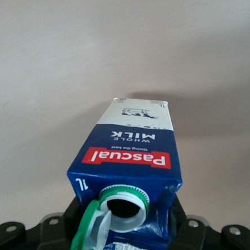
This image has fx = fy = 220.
Who is nearer to the camera, the milk at column 128, row 158 or the spot at column 6, row 60? Reply in plain English.
Answer: Pretty sure it's the milk at column 128, row 158.
I'd like to know the distance between the milk at column 128, row 158 and the spot at column 6, row 60. Give it in cm. Reply in plain English.
Answer: Estimated: 29.7 cm.
Depth estimate for the spot at column 205, row 73, please. Give it in cm. Reply in plain English.
Answer: The spot at column 205, row 73 sits about 33.3 cm away.
How much more remote from the camera is the spot at column 87, row 108 than the spot at column 177, row 175 (cm)? Reply in plain English.
Answer: The spot at column 87, row 108 is farther by 22.9 cm.
Give me the range from the camera to the spot at column 188, row 236. Give it in cm. Reply in plain English.
Answer: About 9.9 cm.
depth from camera for the spot at column 42, row 110
Give it in cm. Reply in plain English.
Answer: Depth: 37.2 cm.
